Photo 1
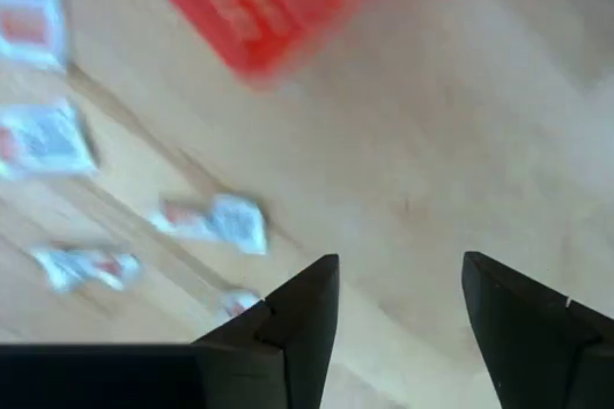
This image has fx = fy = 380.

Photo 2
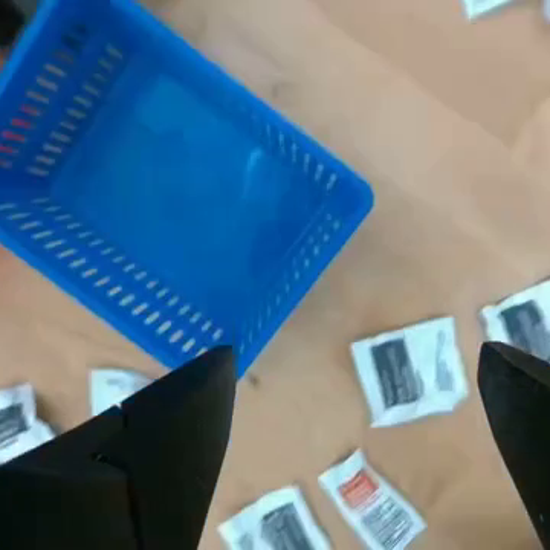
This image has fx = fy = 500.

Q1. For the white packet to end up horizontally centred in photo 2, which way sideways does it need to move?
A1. left

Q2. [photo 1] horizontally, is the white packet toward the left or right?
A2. left

